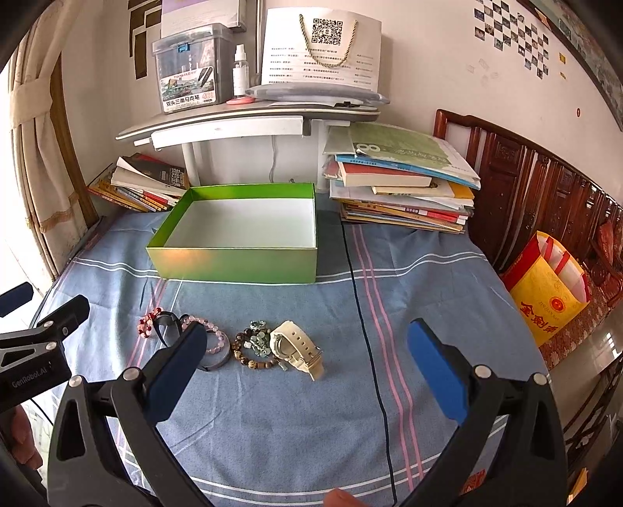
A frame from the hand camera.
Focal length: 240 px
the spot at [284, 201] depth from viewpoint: 50.3 cm
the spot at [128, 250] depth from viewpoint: 42.1 cm
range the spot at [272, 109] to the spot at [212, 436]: 43.4 cm
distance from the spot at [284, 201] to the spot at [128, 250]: 37.1 cm
